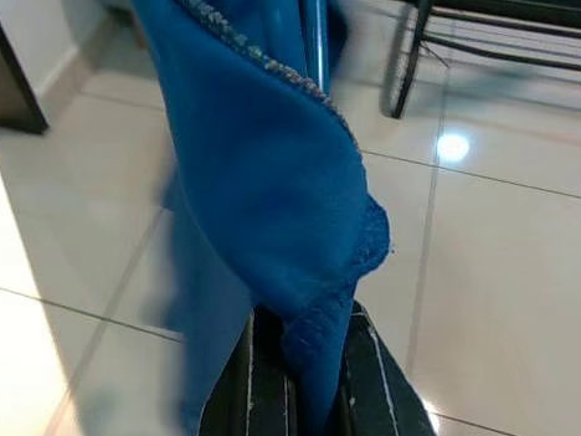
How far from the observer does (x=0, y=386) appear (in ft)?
2.522

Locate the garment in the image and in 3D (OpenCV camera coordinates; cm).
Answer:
(248, 159), at (-0.6, -0.8, 7.1)

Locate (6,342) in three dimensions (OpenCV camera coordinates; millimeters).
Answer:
(-476, 208, 808)

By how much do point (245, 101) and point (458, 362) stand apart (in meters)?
0.868

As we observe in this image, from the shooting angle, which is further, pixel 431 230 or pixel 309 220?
pixel 431 230

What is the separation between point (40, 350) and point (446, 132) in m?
0.949

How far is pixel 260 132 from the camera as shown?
0.229ft

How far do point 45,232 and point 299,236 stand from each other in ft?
3.196

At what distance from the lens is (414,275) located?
937 mm

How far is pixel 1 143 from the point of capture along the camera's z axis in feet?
3.408

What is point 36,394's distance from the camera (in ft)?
2.520

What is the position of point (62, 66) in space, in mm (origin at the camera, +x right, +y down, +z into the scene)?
(-492, -327, 1075)

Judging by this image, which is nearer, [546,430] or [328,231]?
[328,231]

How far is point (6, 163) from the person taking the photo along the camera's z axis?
1007mm

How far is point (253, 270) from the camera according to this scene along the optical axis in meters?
0.073

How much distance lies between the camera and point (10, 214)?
94.1 cm

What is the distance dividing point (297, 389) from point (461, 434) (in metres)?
0.824
